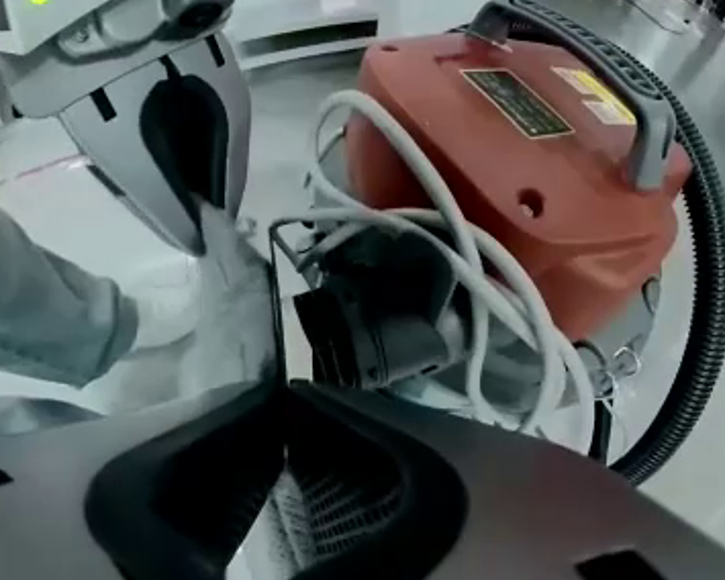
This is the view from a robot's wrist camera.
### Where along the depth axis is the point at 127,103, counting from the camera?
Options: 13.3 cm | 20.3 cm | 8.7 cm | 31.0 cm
8.7 cm

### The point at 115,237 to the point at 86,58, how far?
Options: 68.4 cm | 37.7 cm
68.4 cm

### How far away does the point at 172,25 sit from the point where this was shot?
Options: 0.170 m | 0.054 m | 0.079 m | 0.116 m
0.079 m

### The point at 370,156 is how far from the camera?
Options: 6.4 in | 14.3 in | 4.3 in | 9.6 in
6.4 in

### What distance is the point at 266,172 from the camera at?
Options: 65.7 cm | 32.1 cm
65.7 cm

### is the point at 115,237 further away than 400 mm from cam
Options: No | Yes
Yes

